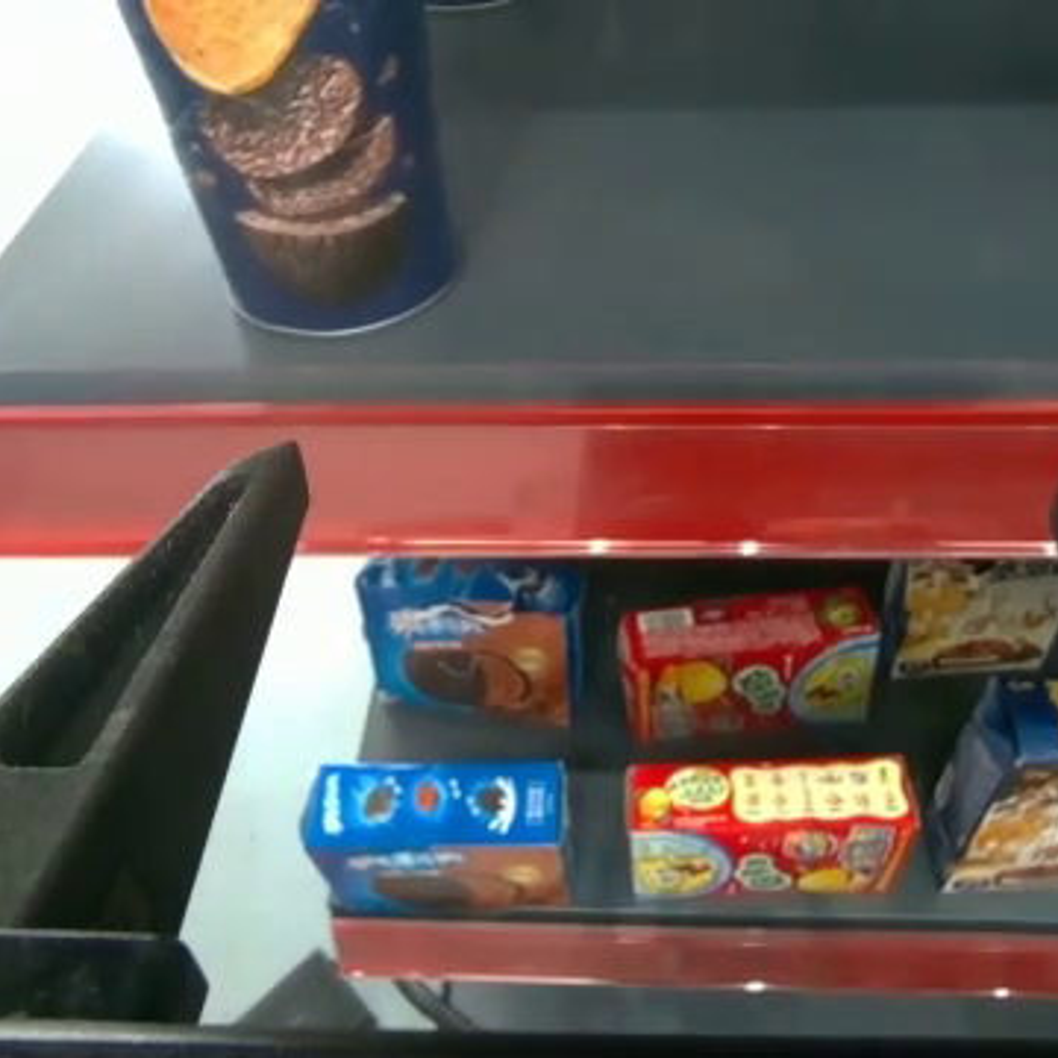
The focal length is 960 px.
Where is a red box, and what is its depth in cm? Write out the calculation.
Position in the image: (742, 824)
Endpoints: (630, 831), (918, 822)
Apparent span = √((918 - 630)² + (831 - 822)²) = 288 px
True span ≈ 14.0 cm
Distance = focal length · true span / apparent span = 960 · 14.0 / 288 = 46.7 cm
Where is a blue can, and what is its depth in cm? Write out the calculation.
Position in the image: (292, 86)
Endpoints: (187, 173), (435, 141)
Apparent span = √((435 - 187)² + (173 - 141)²) = 250 px
True span ≈ 5.7 cm
Distance = focal length · true span / apparent span = 960 · 5.7 / 250 = 21.9 cm
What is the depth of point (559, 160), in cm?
29.7
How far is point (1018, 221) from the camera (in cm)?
27.5
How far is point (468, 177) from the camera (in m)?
0.291
